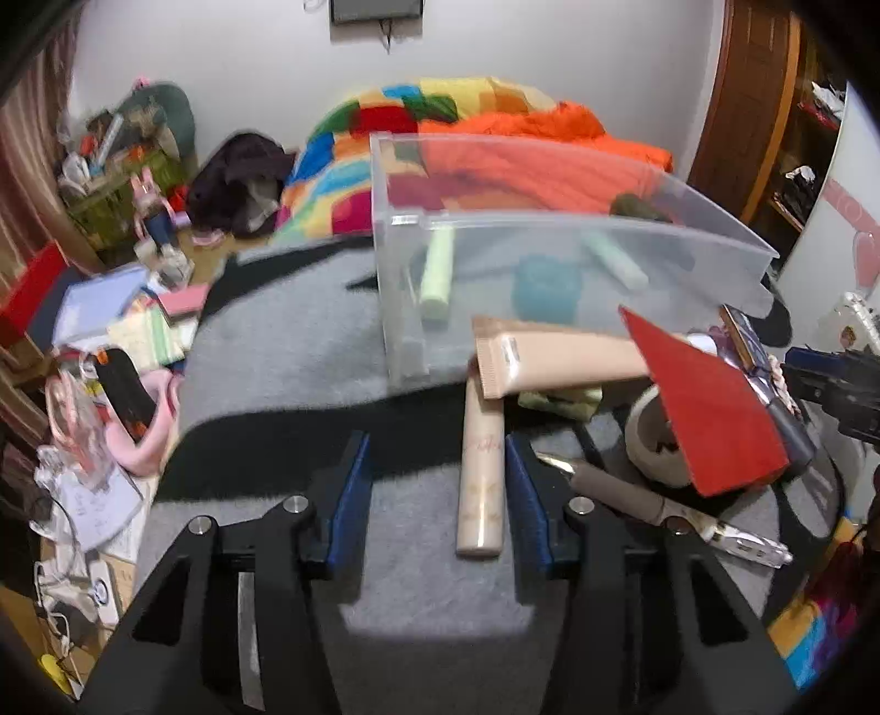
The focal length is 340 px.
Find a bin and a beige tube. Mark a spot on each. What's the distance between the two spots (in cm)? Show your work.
Bin: pixel (567, 242), depth: about 11.1 cm
Beige tube: pixel (482, 484), depth: about 10.3 cm
Difference in the image plane: about 8.8 cm
Depth difference = 11.1 - 10.3 = 0.8 cm
Distance = sqrt(difference in the image plane^2 + depth difference^2) = sqrt(8.8^2 + 0.8^2) = 8.8 cm
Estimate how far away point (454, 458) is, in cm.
12.4
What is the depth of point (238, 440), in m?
0.117
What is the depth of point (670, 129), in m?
1.473
